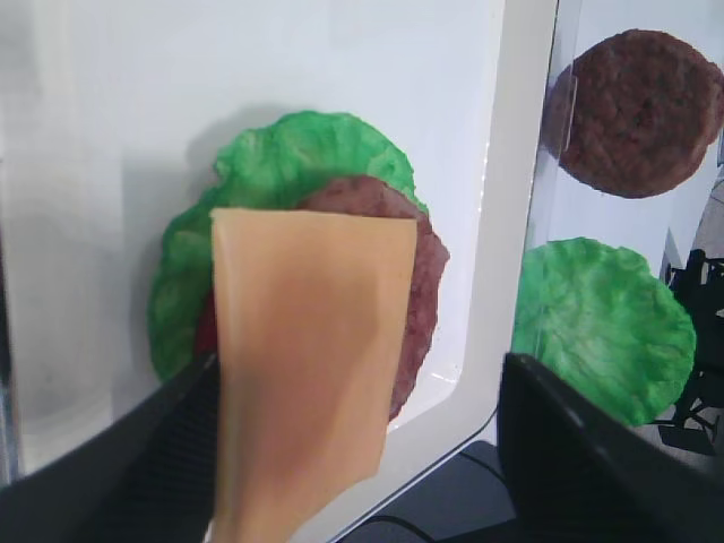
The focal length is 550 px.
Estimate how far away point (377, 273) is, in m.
0.154
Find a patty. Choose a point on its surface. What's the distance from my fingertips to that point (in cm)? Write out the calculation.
Where the fingertips would meet: at (368, 375), depth: about 12.1 cm
Patty: at (649, 95), depth: about 29.1 cm
Ahead = object depth - fingertip depth = 29.1 - 12.1 = 17.0 cm
Right of the fingertips: about 14.8 cm
Down from the fingertips: about -10.7 cm
Straight-line distance = sqrt(ahead^2 + right^2 + down^2) = sqrt(17.0^2 + 14.8^2 + (-10.7)^2) = 25.0 cm
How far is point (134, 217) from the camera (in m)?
0.158
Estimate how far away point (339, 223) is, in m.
0.140
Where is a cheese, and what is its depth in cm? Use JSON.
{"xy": [312, 285], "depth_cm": 13.4}
